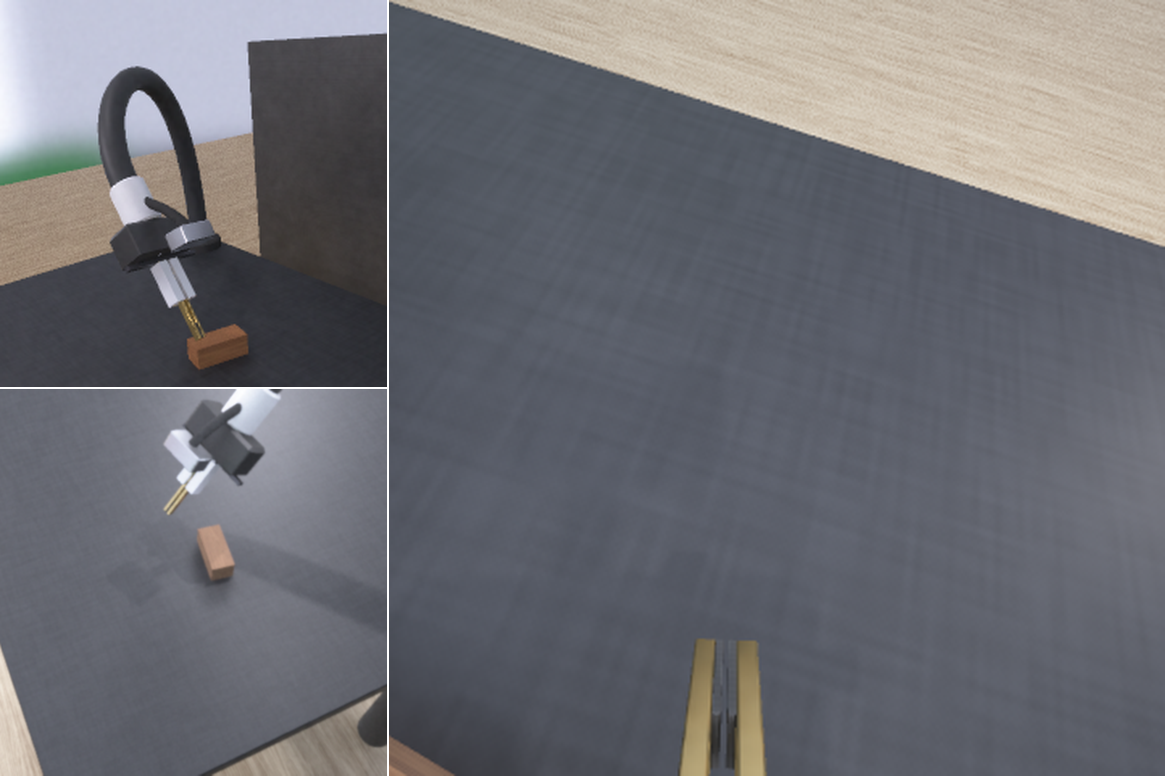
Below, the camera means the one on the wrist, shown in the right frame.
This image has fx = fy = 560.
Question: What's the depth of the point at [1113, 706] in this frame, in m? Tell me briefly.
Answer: Looks like 0.195 meters.

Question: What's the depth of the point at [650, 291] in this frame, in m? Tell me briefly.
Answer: Looks like 0.240 meters.

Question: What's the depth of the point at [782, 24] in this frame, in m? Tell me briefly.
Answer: Looks like 1.823 meters.

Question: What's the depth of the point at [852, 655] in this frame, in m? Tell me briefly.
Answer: Looks like 0.182 meters.

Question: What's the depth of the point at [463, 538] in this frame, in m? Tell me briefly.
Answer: Looks like 0.171 meters.

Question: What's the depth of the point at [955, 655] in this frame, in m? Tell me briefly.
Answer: Looks like 0.190 meters.

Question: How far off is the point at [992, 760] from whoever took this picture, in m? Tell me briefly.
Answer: 0.176 meters from the camera.

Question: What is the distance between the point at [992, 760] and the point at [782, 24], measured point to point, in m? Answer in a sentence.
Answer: I'd say 2.090 meters.

